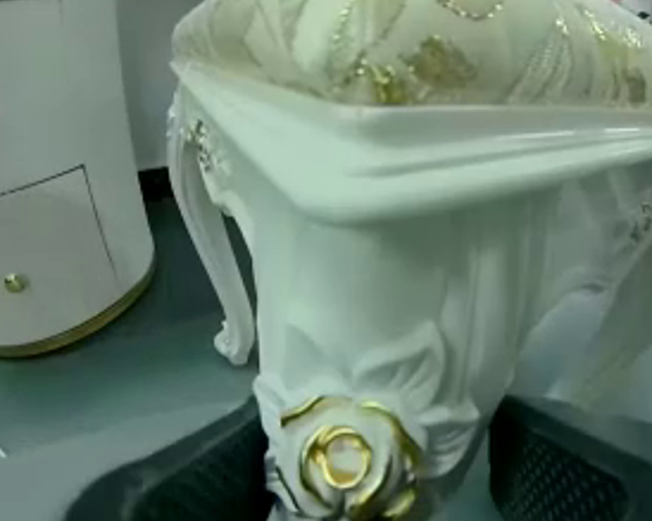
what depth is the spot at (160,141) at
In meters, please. About 0.895 meters
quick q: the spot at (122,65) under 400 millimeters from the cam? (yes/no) No
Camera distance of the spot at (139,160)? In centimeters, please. About 89.2 centimeters
